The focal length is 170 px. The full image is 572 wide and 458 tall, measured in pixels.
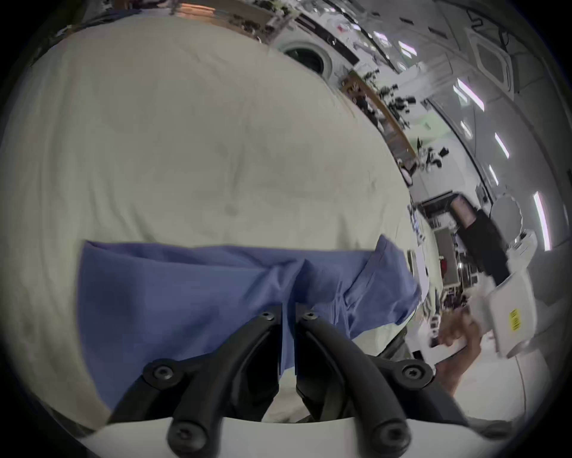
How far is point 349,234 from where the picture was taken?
0.25 metres

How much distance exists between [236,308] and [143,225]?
0.09 metres

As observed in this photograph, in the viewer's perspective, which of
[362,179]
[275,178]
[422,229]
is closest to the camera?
[275,178]

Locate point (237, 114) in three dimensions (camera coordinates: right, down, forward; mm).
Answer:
(-65, -153, 187)

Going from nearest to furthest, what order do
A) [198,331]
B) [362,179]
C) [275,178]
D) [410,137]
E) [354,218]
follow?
1. [198,331]
2. [275,178]
3. [354,218]
4. [362,179]
5. [410,137]

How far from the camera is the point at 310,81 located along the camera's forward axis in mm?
449

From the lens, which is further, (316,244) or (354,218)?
(354,218)

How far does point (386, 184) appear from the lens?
49.8cm

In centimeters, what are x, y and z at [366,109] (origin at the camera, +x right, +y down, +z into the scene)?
(205.8, -307.6, 333.3)

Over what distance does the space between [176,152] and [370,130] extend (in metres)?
0.90

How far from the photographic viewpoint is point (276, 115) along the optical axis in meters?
0.24

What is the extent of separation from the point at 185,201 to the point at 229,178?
49 mm

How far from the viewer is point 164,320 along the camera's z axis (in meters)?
0.09

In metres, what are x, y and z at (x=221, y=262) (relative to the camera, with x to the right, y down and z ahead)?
(-0.051, 0.026, 0.125)

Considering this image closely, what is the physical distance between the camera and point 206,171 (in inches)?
5.58

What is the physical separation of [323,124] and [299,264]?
0.35 meters

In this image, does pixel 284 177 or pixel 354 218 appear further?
pixel 354 218

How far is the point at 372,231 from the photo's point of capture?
1.022 ft

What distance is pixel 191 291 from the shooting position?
0.11m

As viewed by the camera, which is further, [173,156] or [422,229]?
[422,229]

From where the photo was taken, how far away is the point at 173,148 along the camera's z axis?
12.5cm

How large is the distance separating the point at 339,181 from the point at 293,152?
0.339 ft

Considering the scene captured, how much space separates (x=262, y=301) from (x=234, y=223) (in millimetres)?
72
